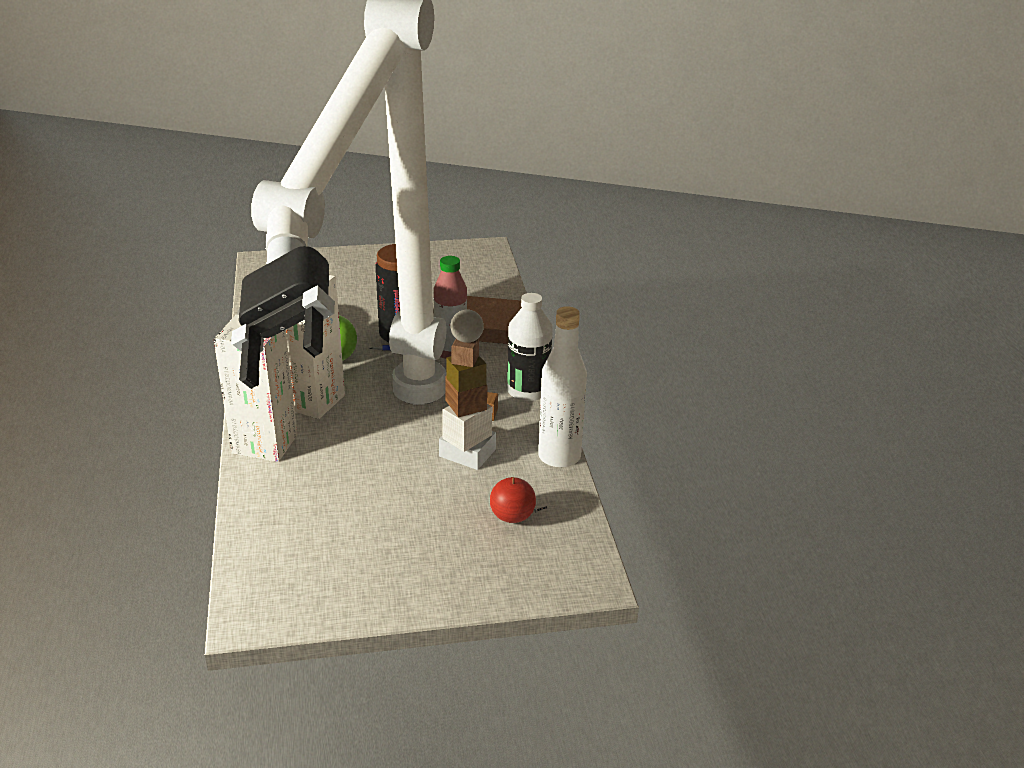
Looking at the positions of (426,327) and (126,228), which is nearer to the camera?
(426,327)

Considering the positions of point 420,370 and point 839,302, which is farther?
point 839,302

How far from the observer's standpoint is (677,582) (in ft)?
7.440

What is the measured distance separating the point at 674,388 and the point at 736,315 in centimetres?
43.9

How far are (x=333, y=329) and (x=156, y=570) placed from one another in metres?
0.969

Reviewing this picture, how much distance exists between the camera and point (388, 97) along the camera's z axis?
4.465 feet

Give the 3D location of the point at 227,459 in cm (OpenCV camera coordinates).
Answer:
(-39.3, 10.4, 151.2)

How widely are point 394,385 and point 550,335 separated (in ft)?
0.803

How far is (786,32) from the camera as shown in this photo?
3.470 m

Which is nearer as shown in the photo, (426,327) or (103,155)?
(426,327)

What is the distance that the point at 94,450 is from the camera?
2586 mm

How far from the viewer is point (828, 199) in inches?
147.08

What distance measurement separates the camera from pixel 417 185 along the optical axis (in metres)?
1.430

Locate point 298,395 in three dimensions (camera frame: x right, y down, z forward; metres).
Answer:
(-0.309, 0.017, 1.585)

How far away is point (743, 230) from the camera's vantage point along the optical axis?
3616mm

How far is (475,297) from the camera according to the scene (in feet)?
6.036

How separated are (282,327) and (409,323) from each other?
35.8 centimetres
